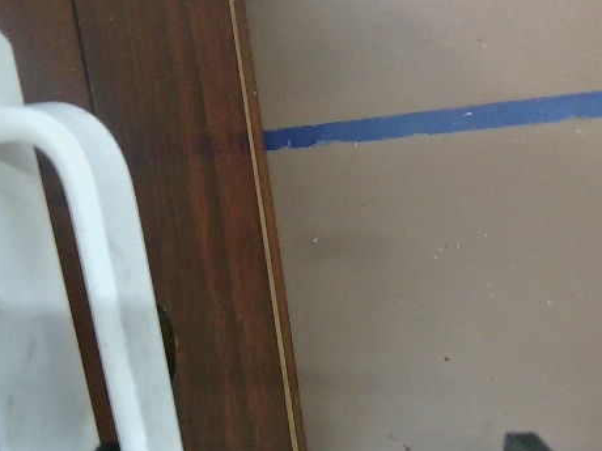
Along the viewing direction, how far away is the spot located at (151, 110)?
About 19.9cm.

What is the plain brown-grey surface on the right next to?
It is next to the dark reddish-brown wooden surface.

How far is the point at (556, 271) from me, looking through this camera?
About 24.9cm.

Which is closer to the camera if you compare the point at (448, 334) and the long white handle located at (104, 293)?
The long white handle located at (104, 293).

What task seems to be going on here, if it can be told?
Unclear from this view

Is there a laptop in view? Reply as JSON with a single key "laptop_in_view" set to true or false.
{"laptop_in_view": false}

